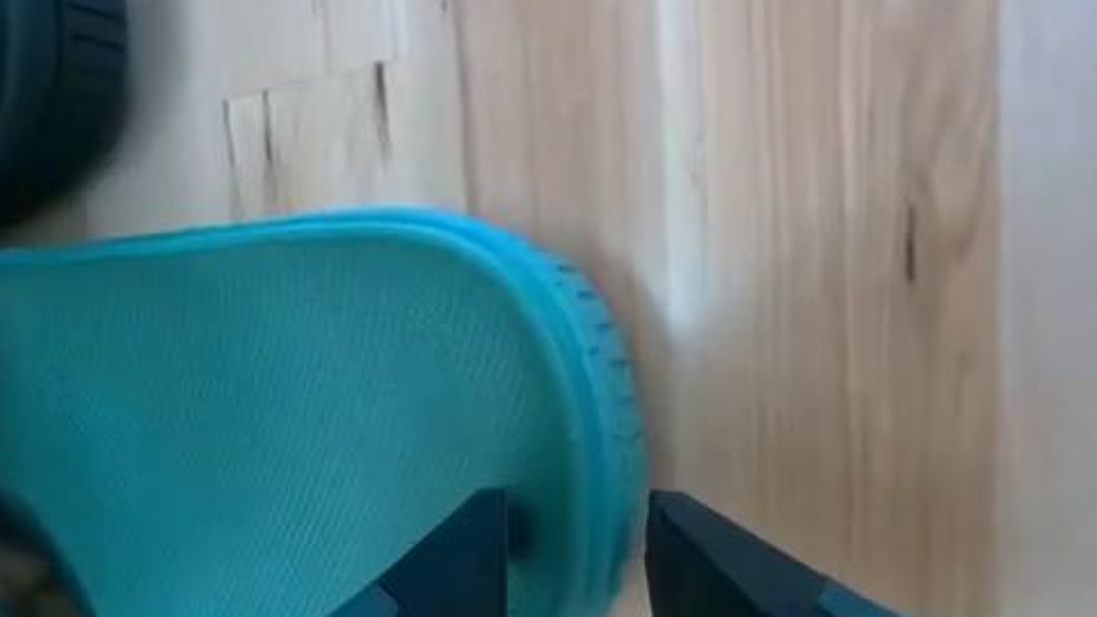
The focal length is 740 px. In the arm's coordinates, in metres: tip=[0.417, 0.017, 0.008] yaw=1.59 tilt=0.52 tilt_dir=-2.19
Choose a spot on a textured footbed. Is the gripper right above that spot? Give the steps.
Textured footbed: pixel (241, 391)
Where the gripper would land: (581, 524)
Error right in the image ≈ -0.062 m
Error up in the image ≈ 0.019 m
Image right, in the arm's axes = (cos(yaw), sin(yaw)) = (cos(1.59), sin(1.59)) = (-0.019, 1.000)
Image up, in the arm's axes = (-sin(yaw), cos(yaw)) = (-1.000, -0.019)
Move = error right × image right + error up × image up = -0.062 × (-0.019, 1.000) + 0.019 × (-1.000, -0.019) = (-0.018, -0.062) m
Goal = tip + move = (0.417, 0.017) + (-0.018, -0.062) = (0.399, -0.045) m
Distance to move = √((-0.018)² + (-0.062)²) = 0.065 m
Lined up (within 0.02 m)? 0.065 ≥ 0.02, so no
